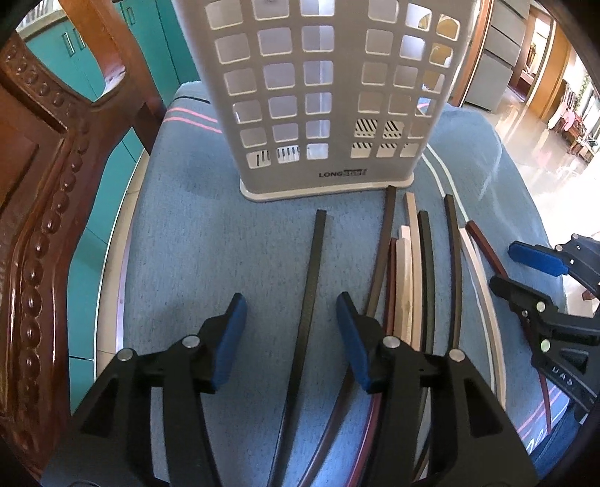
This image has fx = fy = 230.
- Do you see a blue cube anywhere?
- No.
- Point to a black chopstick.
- (309, 300)
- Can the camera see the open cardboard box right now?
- No.
